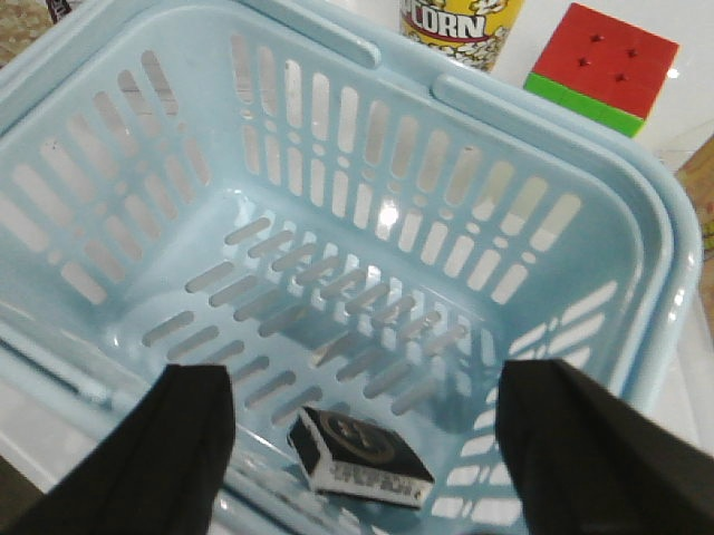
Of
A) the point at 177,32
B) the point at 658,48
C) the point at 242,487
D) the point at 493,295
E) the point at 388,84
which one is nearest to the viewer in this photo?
the point at 242,487

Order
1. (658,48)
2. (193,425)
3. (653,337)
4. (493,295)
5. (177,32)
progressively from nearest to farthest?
(193,425) → (653,337) → (177,32) → (493,295) → (658,48)

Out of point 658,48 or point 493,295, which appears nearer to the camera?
point 493,295

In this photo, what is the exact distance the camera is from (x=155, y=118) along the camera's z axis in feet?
1.117

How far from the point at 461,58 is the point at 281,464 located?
341 mm

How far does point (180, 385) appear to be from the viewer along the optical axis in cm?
10.2

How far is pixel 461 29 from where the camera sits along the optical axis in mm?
425

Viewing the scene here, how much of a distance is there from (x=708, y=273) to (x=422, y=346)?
0.728 feet

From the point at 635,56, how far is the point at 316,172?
0.839ft

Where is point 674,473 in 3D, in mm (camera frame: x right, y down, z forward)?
(42, 29, 72)

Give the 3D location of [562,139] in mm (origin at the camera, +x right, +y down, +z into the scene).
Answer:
(99, -54, 260)

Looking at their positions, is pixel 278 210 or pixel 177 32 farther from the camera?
pixel 278 210

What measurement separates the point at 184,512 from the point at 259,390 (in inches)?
11.99

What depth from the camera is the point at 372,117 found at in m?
0.314

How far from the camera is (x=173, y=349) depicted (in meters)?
0.385

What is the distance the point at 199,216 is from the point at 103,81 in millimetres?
151

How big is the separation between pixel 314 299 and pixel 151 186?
0.451 feet

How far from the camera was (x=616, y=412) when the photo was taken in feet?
0.285

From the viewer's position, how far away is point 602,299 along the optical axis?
0.266 m

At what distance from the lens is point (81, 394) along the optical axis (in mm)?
201

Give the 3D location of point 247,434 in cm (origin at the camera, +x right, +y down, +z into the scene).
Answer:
(-7.0, 11.8, 36.3)

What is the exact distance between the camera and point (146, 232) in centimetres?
38.6

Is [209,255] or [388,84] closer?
[388,84]
